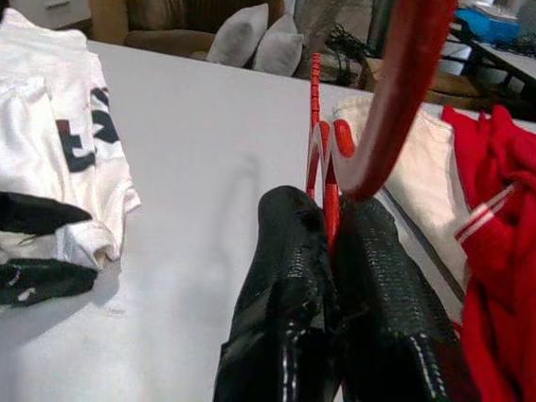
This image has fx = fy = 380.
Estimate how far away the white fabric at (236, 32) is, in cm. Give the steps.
Physical size ≈ 12.3 cm
Edges: (223, 25), (258, 43)
Apparent size = sqrt((258 - 223)^2 + (43 - 25)^2) = 39 px
Distance from the camera = focal length * physical size / apparent size = 380 * 12.3 / 39 = 119.8 cm
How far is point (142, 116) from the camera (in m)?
0.420
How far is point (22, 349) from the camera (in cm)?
18.8
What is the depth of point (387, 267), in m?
0.064
